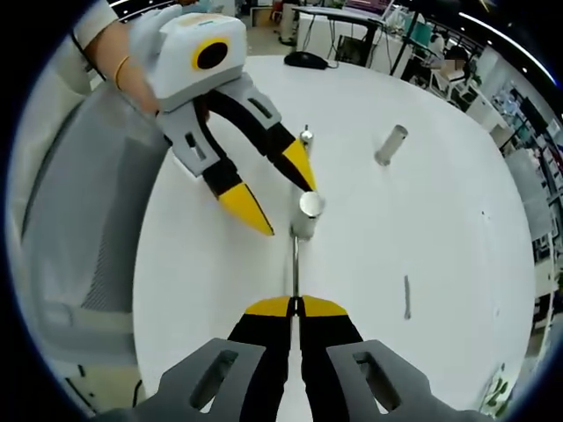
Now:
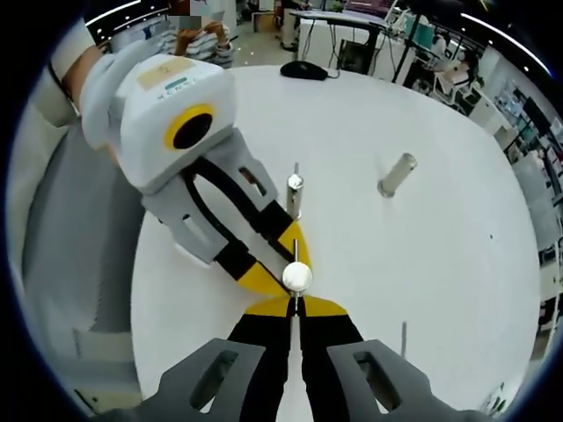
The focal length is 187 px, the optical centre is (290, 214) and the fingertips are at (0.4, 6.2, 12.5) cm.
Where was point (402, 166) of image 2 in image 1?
[395, 137]
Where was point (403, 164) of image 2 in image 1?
[396, 135]
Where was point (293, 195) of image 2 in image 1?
[305, 146]
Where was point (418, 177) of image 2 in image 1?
[412, 151]
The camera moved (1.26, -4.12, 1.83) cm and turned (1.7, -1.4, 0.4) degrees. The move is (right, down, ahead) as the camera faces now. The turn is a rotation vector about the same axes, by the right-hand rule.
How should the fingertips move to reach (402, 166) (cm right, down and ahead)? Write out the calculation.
Same point in image 1: (395, 137)
Lens distortion: too large to triangulate
Depth by eye ≈ 17.0 cm
Right of the camera ≈ 12.0 cm
Down from the camera ≈ -5.1 cm
Offset = (right, down, depth) - fingertips = (12.0, -5.1, 17.0) - (0.4, 6.2, 12.5) = (11.6, -11.3, 4.5) cm
Is that point where the fingertips would close? no
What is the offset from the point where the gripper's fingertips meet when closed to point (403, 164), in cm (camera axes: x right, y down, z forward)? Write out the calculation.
Same point in image 1: (396, 135)
Lens distortion: too large to triangulate
Depth by eye ≈ 16.8 cm
Right of the camera ≈ 12.0 cm
Down from the camera ≈ -5.3 cm
Offset = (right, down, depth) - fingertips = (12.0, -5.3, 16.8) - (0.4, 6.2, 12.5) = (11.6, -11.5, 4.3) cm
Is that point where the fingertips would close? no
